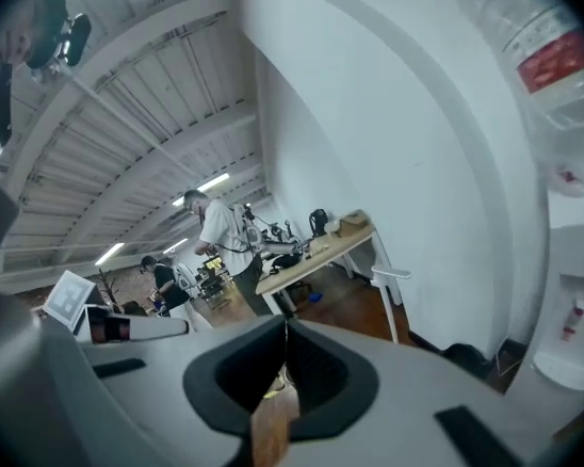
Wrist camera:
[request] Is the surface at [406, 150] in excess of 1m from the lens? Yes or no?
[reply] no
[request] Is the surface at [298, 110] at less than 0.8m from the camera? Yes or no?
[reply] no
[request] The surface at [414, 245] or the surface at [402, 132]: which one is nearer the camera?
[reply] the surface at [402, 132]
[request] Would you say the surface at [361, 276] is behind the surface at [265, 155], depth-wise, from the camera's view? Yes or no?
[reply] no
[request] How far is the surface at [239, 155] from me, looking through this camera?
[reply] about 3.55m
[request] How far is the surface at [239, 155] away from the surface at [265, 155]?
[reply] about 0.84m
